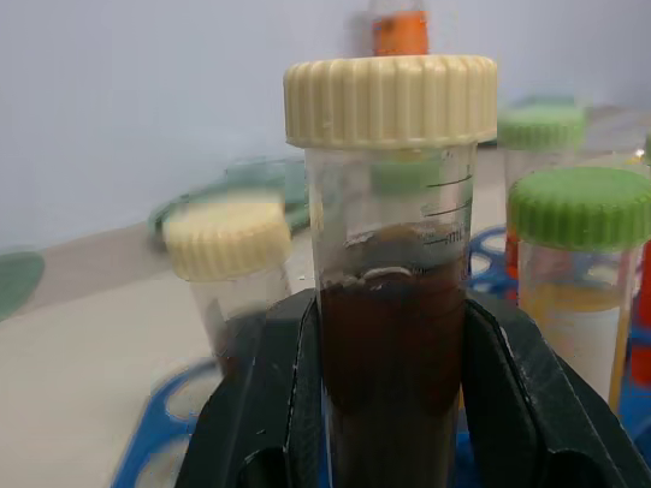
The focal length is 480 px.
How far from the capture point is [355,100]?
0.214 feet

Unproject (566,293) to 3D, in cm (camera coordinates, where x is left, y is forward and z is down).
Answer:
(-6.1, 11.8, 1.3)

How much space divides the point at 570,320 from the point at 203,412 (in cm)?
9.9

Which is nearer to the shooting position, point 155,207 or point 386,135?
point 386,135

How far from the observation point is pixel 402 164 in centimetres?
7.0

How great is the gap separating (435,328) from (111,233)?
542 mm

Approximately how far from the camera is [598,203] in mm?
106

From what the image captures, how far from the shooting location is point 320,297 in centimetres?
8.5

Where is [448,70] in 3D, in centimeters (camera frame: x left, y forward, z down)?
(-1.6, 6.4, -2.3)

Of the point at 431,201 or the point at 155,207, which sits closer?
the point at 431,201

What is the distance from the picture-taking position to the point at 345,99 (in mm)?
66

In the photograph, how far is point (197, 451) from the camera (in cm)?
5.8

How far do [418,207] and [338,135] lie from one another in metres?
0.016

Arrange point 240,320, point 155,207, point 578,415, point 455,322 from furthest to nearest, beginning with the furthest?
1. point 155,207
2. point 240,320
3. point 455,322
4. point 578,415

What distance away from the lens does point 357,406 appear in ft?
0.271

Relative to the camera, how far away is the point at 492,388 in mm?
70

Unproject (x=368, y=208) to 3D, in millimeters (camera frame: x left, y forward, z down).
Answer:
(-7, 73, -5)

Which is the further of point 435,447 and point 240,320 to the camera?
point 240,320

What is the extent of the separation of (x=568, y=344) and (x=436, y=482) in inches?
2.34

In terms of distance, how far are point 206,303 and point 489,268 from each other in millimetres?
152

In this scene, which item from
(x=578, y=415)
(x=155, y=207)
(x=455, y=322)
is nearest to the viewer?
(x=578, y=415)

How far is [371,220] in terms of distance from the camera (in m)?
0.073
